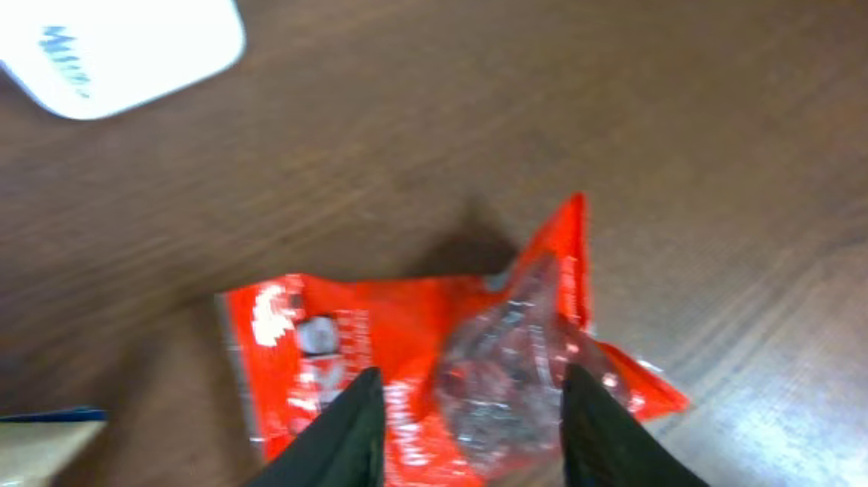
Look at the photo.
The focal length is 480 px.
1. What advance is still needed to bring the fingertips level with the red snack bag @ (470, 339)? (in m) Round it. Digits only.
0.07
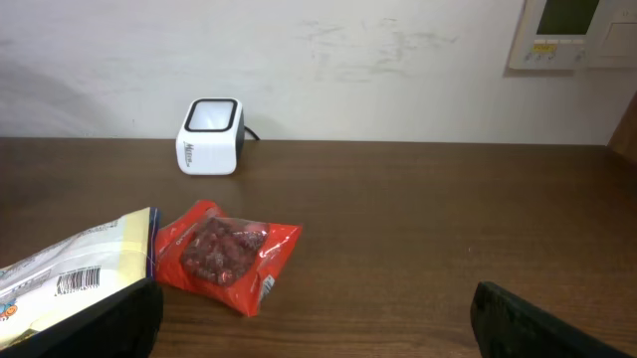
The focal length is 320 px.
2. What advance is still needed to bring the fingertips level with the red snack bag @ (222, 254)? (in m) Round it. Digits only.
0.17
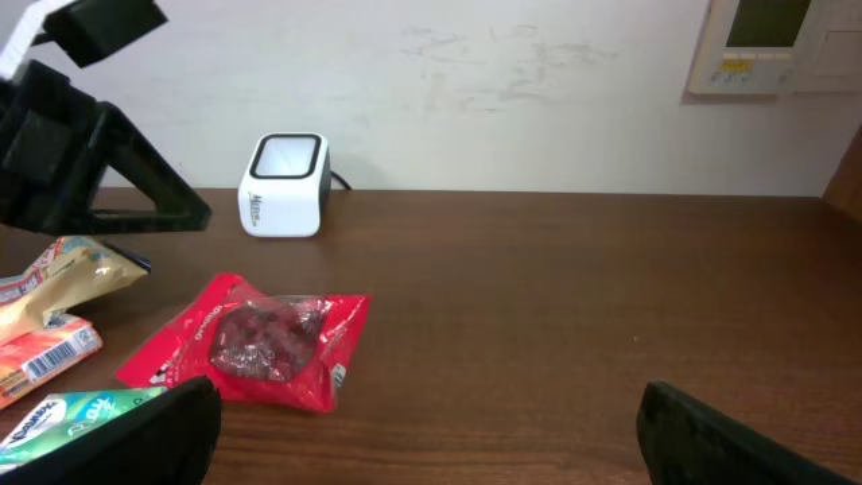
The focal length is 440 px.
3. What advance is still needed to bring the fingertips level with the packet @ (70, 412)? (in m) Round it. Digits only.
0.12
